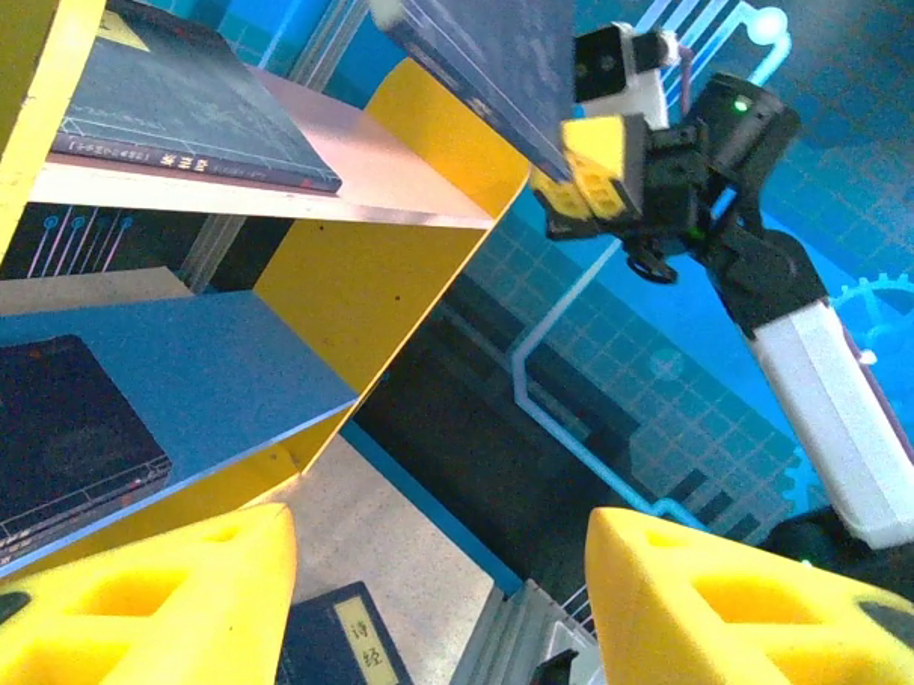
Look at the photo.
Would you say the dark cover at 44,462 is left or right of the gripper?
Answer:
left
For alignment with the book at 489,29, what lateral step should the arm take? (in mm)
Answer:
17 mm right
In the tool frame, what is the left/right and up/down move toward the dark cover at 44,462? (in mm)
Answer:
245 mm left and 168 mm down
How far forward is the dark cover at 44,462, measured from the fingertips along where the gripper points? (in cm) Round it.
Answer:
21 cm
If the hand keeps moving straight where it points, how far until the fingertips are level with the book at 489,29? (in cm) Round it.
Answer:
18 cm
